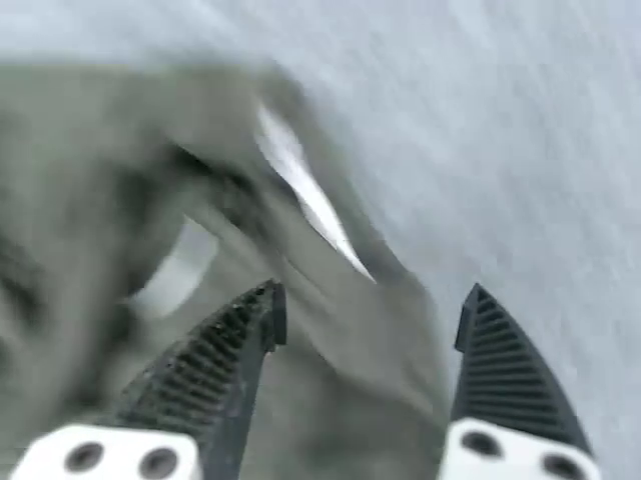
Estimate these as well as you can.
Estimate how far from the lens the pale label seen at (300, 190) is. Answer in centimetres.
approx. 22.2 centimetres
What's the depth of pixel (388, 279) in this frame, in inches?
approx. 9.1 inches
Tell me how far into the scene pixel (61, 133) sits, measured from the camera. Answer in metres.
approx. 0.204 metres
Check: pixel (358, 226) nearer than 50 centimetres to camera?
yes
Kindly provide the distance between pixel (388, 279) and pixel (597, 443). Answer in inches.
approx. 6.2 inches
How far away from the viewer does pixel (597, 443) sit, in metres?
approx. 0.256 metres
